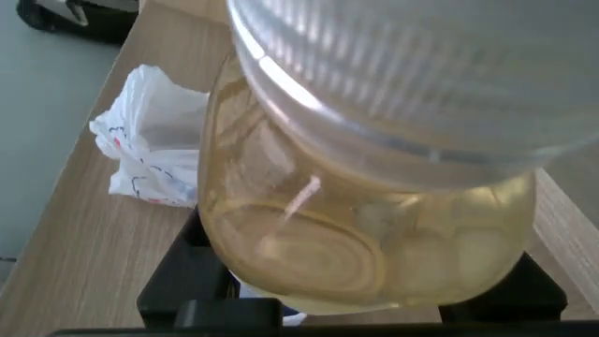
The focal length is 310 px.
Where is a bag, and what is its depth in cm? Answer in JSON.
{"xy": [148, 129], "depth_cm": 31.0}
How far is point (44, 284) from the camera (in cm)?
25.0
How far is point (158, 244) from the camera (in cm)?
31.0
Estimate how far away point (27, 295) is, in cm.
24.1
